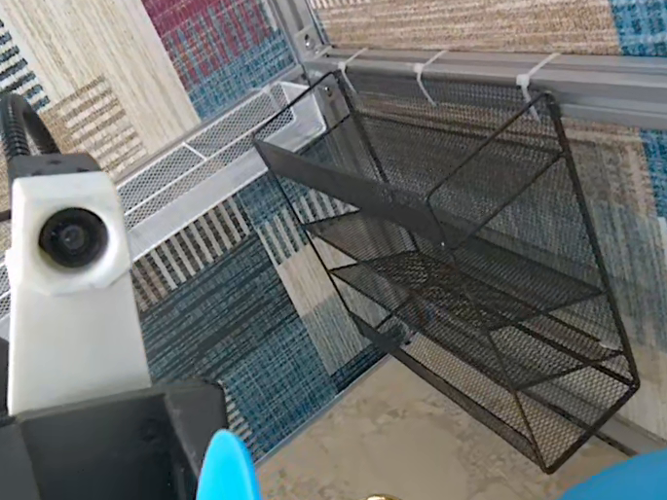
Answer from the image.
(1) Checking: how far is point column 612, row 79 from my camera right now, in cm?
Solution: I'd estimate 44.9cm.
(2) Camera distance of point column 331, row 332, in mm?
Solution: Estimated at 971mm.
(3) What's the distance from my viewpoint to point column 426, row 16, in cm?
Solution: It's 63.9cm away.
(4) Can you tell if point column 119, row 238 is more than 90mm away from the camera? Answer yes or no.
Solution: yes
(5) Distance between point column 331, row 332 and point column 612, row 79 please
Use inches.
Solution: They're about 23.4in apart.
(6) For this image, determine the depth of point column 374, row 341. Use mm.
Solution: About 1002mm from the camera.
